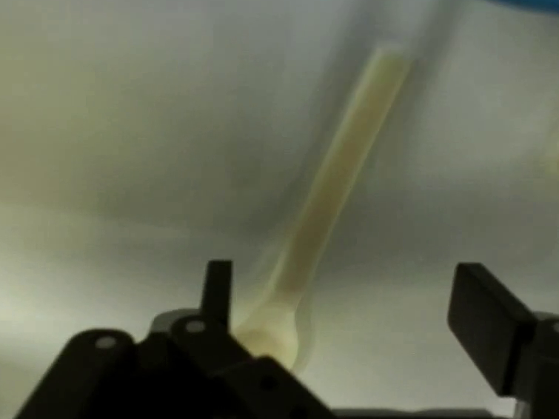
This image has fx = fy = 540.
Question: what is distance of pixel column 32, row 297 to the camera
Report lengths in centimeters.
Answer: 17.9cm from the camera.

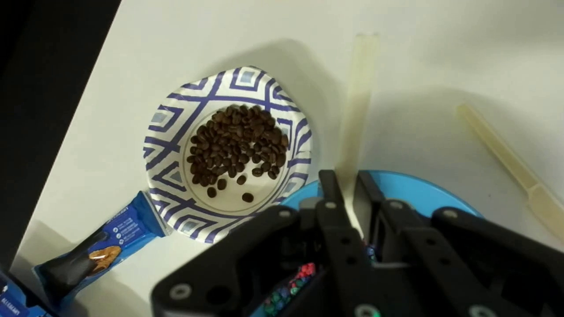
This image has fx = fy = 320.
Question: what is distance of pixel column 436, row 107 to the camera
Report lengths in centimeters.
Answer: 26.9cm from the camera.

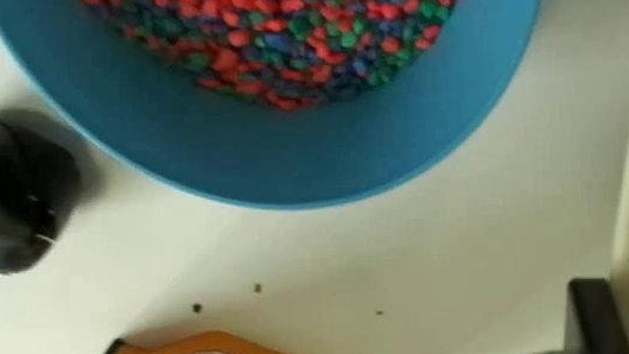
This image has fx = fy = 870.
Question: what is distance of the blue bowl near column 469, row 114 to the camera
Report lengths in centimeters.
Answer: 29.0cm from the camera.

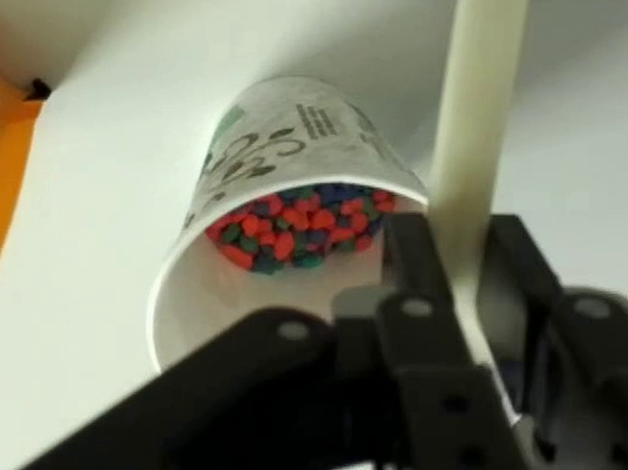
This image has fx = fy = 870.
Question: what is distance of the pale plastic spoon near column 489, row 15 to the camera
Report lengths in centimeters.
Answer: 14.8cm from the camera.

